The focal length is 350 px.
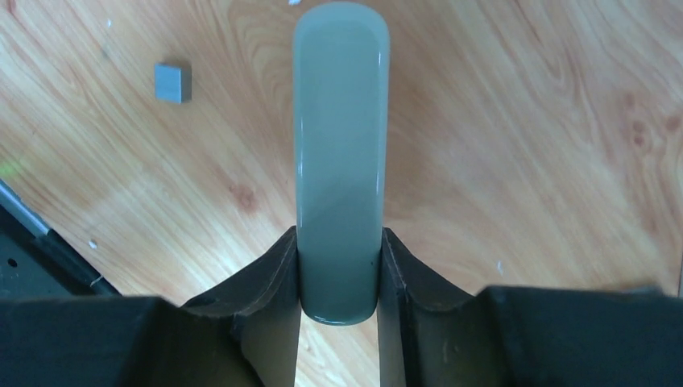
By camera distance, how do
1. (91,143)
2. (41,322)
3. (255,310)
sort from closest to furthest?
(41,322) → (255,310) → (91,143)

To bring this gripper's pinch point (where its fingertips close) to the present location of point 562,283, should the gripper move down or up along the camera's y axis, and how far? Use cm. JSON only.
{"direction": "down", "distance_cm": 2.5}

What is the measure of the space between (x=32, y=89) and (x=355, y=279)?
17.9 centimetres

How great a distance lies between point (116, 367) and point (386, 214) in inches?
5.35

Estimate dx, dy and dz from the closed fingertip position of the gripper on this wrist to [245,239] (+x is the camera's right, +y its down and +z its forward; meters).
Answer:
(-0.043, 0.007, 0.031)

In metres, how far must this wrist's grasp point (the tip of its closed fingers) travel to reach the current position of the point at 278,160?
0.04

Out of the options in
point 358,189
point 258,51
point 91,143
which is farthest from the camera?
point 91,143

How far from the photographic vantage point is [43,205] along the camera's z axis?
19.4 centimetres

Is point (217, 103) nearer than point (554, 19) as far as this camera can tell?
No

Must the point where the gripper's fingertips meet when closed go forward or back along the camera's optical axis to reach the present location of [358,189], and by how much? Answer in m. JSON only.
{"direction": "back", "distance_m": 0.039}

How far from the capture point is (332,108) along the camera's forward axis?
10.4cm

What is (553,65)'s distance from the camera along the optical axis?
4.94 inches

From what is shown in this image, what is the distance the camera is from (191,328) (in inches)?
1.77

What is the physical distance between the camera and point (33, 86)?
0.16m

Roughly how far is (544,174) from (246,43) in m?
0.13

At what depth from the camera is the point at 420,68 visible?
0.13 metres

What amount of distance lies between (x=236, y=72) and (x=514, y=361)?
14.4 cm

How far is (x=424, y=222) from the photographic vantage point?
0.524ft

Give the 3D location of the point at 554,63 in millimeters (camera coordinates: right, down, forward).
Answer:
(79, -47, 125)

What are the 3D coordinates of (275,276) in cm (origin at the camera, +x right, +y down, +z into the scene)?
(-1.6, 2.2, 9.1)

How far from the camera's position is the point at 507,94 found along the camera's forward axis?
13.2 centimetres

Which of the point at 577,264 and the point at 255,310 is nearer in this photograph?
the point at 255,310

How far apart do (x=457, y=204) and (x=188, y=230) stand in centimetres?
13.7

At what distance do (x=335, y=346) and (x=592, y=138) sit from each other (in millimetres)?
164

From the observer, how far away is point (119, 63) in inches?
6.01

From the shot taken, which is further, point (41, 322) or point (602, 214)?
point (602, 214)

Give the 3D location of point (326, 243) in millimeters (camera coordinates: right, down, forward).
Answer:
(-4, 17, 115)
